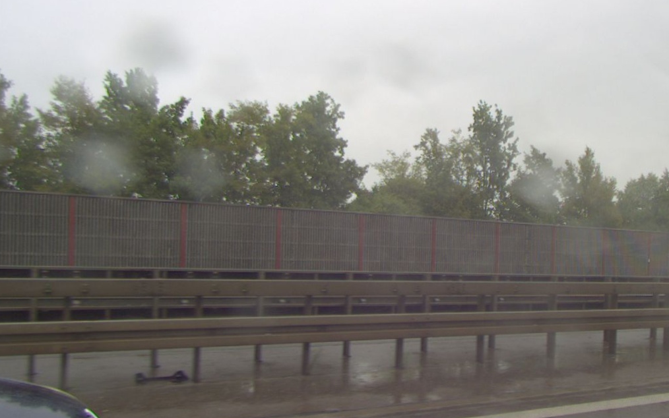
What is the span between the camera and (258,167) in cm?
3048

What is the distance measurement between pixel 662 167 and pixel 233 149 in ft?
104

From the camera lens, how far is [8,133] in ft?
89.9

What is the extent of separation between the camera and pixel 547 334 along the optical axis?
9.69m

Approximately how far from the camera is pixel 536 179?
4049 centimetres

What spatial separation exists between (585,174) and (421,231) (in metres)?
16.6

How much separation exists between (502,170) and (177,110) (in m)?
18.5

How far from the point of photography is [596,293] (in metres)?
12.1

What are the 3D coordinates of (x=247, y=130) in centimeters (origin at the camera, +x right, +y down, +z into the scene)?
(-393, -343, 3100)

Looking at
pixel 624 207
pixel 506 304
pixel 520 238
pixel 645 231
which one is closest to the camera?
pixel 506 304

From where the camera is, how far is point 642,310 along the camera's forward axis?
10047 mm

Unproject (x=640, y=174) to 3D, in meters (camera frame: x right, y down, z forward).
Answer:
(22.77, -2.54, 46.34)

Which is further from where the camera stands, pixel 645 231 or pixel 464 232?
pixel 645 231

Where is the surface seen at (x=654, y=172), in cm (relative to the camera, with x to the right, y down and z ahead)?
(2371, -271, 4610)

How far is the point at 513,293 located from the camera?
1122 centimetres

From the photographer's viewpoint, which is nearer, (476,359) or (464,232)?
(476,359)

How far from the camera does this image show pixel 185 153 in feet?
91.5

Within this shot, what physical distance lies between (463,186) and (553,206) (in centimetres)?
893

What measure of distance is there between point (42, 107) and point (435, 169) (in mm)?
19362

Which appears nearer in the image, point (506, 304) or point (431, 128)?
point (506, 304)

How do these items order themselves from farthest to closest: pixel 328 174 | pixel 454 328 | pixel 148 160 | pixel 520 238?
1. pixel 520 238
2. pixel 328 174
3. pixel 148 160
4. pixel 454 328

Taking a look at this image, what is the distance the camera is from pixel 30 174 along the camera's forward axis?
2760cm

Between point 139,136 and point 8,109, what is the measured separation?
564cm
